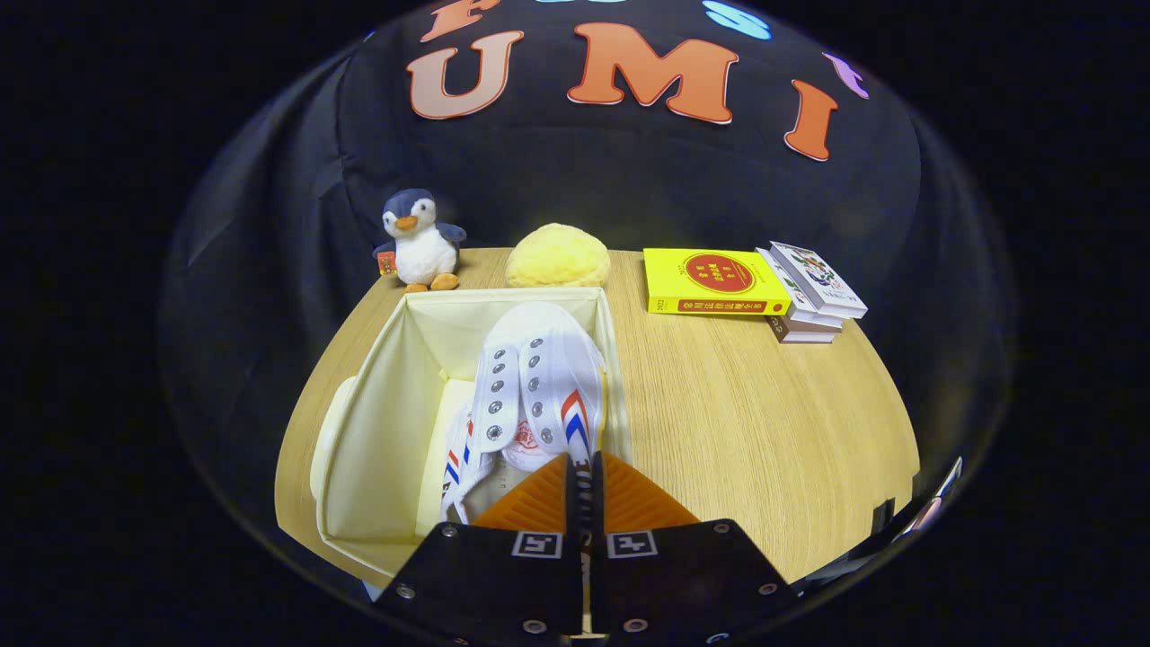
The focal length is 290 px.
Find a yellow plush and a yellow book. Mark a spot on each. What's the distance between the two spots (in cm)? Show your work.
Yellow plush: at (561, 257), depth: about 40.4 cm
Yellow book: at (704, 281), depth: about 46.9 cm
Offset across the image: about 24.0 cm
Depth offset = 46.9 - 40.4 = 6.5 cm
Straight-line distance = sqrt(offset across the image^2 + depth offset^2) = sqrt(24.0^2 + 6.5^2) = 24.9 cm
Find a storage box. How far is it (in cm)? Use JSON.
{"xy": [381, 446], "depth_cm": 19.7}
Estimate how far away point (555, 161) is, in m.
0.55
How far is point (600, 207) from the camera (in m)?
0.63
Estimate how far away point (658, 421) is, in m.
0.33
